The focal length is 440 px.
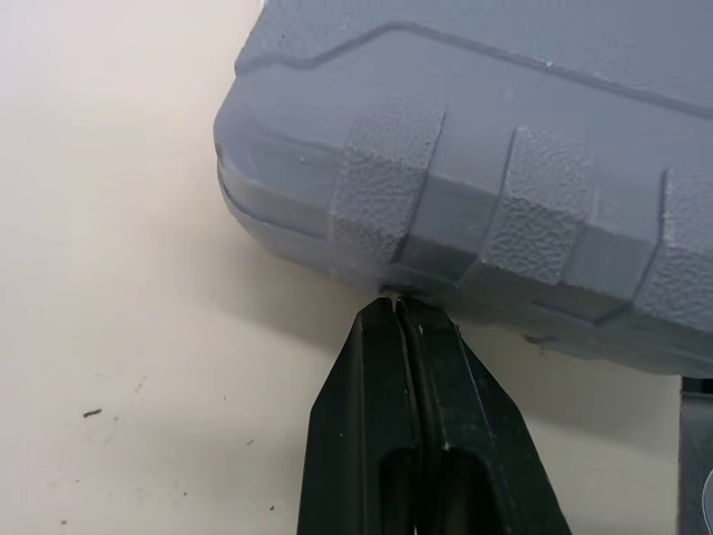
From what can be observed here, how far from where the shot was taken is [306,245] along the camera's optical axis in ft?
0.246

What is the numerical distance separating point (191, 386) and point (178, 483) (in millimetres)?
20

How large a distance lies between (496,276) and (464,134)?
0.022 meters

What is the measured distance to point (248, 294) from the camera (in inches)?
4.04

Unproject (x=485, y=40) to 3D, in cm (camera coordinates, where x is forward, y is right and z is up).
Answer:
(6.9, 2.0, 3.6)

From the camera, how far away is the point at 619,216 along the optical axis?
0.198ft

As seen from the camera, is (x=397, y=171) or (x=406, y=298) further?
(x=406, y=298)

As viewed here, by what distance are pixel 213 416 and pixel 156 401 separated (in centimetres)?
1.3

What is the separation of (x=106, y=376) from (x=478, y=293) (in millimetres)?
83

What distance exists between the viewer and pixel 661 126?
66 millimetres

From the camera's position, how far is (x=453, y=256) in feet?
0.216

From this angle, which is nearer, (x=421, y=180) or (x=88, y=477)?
(x=421, y=180)

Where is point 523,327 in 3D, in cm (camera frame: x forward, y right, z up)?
(7.9, 3.0, -1.0)

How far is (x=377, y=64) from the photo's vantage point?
66 mm

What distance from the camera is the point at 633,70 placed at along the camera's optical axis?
0.228ft

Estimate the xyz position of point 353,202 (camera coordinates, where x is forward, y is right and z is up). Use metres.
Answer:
(0.064, -0.001, 0.010)

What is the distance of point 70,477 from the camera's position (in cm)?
9.2

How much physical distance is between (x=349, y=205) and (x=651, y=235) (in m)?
0.042

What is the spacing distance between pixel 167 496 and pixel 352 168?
0.259 ft

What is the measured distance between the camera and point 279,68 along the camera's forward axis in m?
0.066
